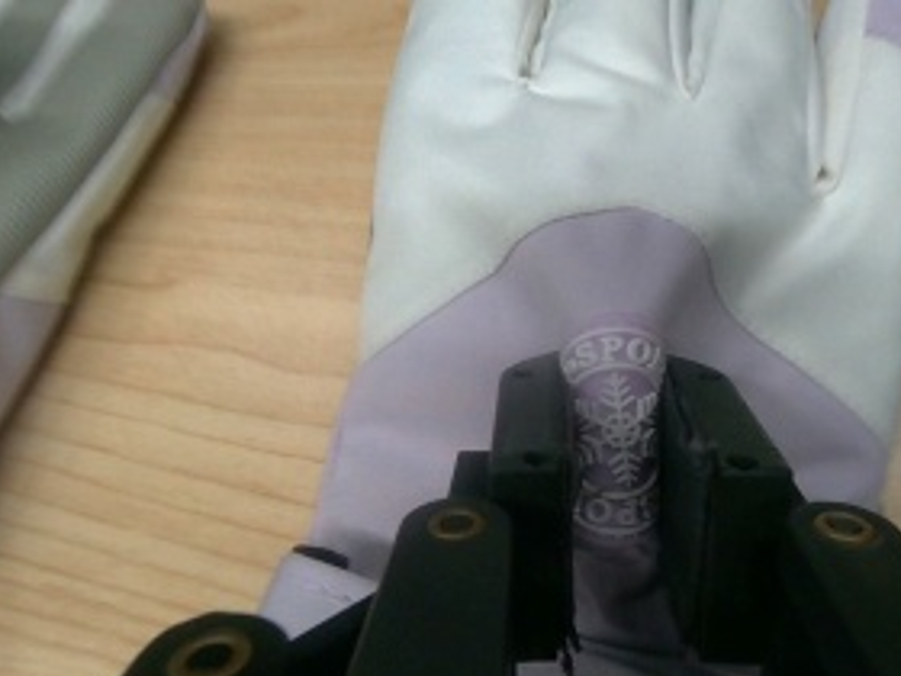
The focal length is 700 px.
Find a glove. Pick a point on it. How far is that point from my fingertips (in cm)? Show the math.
Where the fingertips would meet: pixel (594, 426), depth ~ 11.2 cm
Glove: pixel (661, 162), depth ~ 9.9 cm
Ahead = object depth - fingertip depth = 9.9 - 11.2 = -1.3 cm
Right of the fingertips ~ 0.8 cm
Down from the fingertips ~ -3.8 cm
Distance = sqrt(ahead**2 + right**2 + down**2) = sqrt((-1.3)**2 + 0.8**2 + (-3.8)**2) = 4.1 cm
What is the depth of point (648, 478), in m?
0.093
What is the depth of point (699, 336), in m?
0.102
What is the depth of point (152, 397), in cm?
16.2
